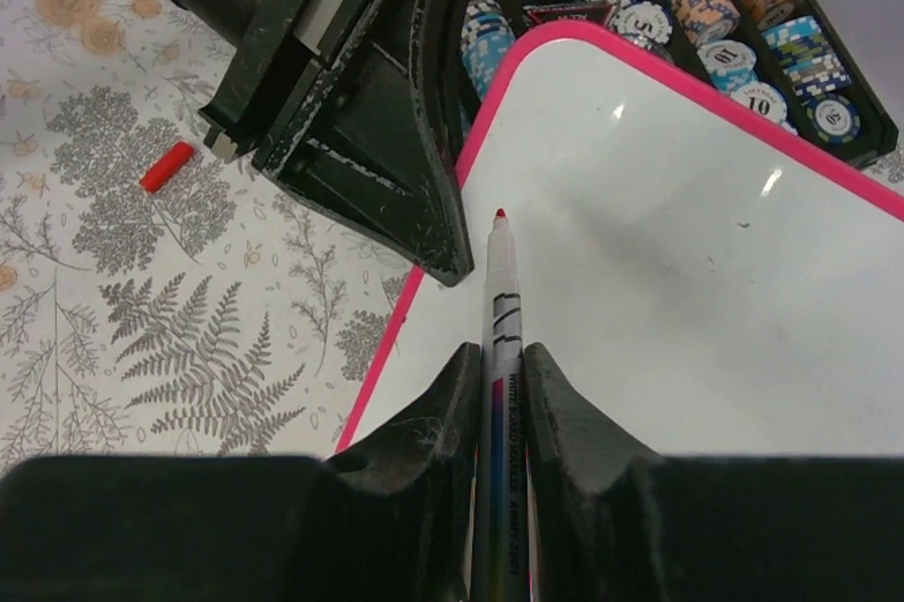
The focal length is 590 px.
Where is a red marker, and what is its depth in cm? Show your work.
Position in the image: (159, 173)
Opposite edges: (144, 189), (189, 144)
Apparent size = √((189 − 144)² + (189 − 144)²) = 64 px
True size ≈ 4.2 cm
Distance from the camera = focal length × true size / apparent size = 590 × 4.2 / 64 = 38.7 cm
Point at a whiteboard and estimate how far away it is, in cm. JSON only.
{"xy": [767, 312], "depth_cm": 20.3}
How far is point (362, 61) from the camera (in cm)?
18.6
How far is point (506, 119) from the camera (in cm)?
20.2
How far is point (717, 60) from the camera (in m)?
0.403
